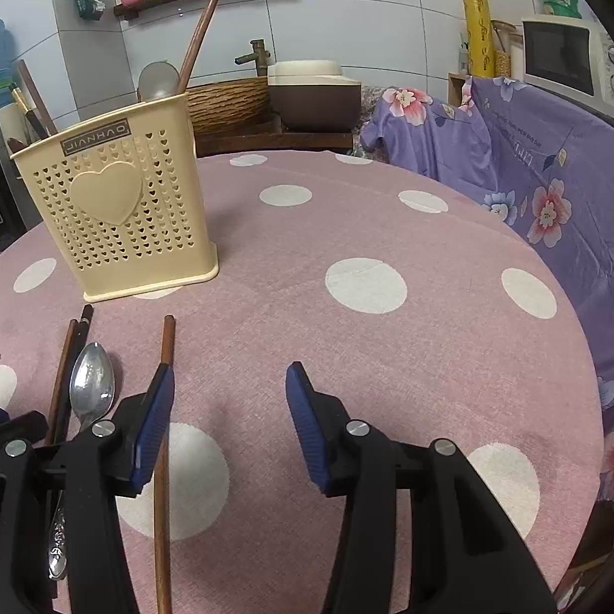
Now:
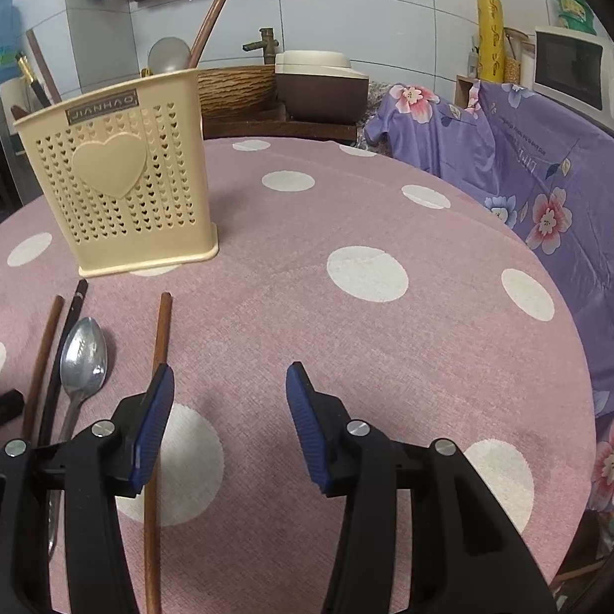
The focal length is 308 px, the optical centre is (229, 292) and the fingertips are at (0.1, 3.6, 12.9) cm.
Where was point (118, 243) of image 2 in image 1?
[120, 268]
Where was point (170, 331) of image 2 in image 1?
[174, 353]
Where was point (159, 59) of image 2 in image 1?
[149, 83]
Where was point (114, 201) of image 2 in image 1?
[113, 228]
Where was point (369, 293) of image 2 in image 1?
[367, 305]
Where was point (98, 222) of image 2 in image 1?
[99, 249]
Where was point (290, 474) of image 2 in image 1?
[293, 487]
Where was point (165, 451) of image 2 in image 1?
[172, 467]
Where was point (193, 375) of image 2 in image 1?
[198, 395]
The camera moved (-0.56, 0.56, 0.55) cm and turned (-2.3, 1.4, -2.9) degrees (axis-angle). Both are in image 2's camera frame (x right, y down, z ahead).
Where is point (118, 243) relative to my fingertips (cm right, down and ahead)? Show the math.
In image 1: (120, 268)
Lens distortion: small
Corrected for the turn = (120, 268) rotated by (2.3, -1.4, 2.9) degrees = (113, 249)
Shift in y = 249 - 243 = 6 px, too small to triangulate
Estimated depth ≈ 24.3 cm
Right of the camera ≈ -9.3 cm
Down from the camera ≈ -4.1 cm
From the fingertips = (right, down, depth) - fingertips = (-9.3, -4.1, 24.3) - (0.1, 3.6, 12.9) = (-9.4, -7.7, 11.4) cm
Would closing now pinch that exact spot? no
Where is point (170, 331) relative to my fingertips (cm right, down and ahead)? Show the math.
In image 1: (174, 353)
Lens distortion: small
Corrected for the turn = (174, 353) rotated by (2.3, -1.4, 2.9) degrees = (164, 337)
Shift in x = 164 - 170 = -6 px, too small to triangulate
Estimated depth ≈ 20.4 cm
Right of the camera = (x - centre x) × depth / focal length = (170 - 229) × 20.4 / 308 = -3.9 cm
Down from the camera = (y - centre y) × depth / focal length = (331 - 292) × 20.4 / 308 = 2.6 cm
From the fingertips = (right, down, depth) - fingertips = (-3.9, 2.6, 20.4) - (0.1, 3.6, 12.9) = (-4.0, -1.0, 7.5) cm
Would closing now pinch that exact spot? no
